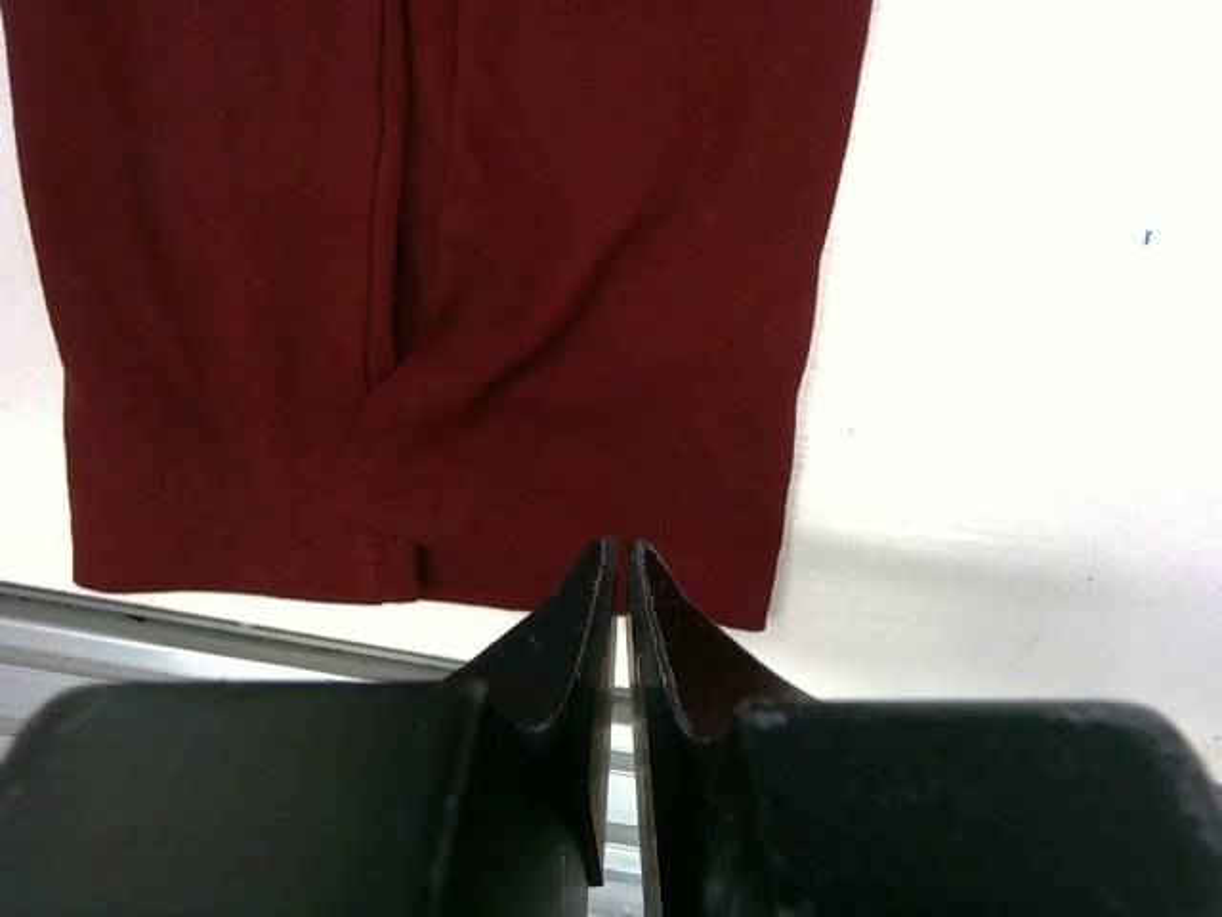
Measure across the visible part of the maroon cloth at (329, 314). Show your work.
True size ≈ 22.4 cm
Endpoints: (50, 314), (812, 314)
Size in pixels = 812 - 50 = 762 px
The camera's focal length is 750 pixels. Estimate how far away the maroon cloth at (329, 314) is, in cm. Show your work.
Depth = focal length * true size / size in pixels = 750 * 22.4 / 762 = 22.0 cm
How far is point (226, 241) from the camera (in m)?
0.219
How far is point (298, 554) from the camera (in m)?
0.241
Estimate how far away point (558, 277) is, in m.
0.210
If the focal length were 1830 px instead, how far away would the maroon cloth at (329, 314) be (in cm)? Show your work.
Depth = focal length * true size / size in pixels = 1830 * 22.4 / 762 = 53.8 cm
